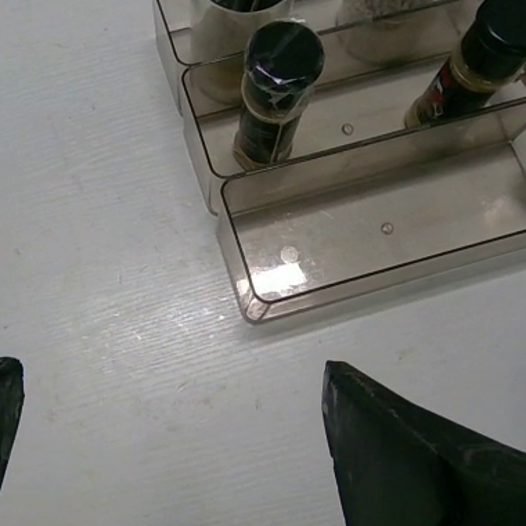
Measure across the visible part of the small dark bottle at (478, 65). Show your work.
Physical span ≈ 3.5 cm
Endpoints: (458, 47), (502, 87)
Span in the image = √((502 − 458)² + (87 − 47)²) = 59 px
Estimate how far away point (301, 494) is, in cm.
33.5
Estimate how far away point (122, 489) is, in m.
0.336
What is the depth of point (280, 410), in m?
0.347
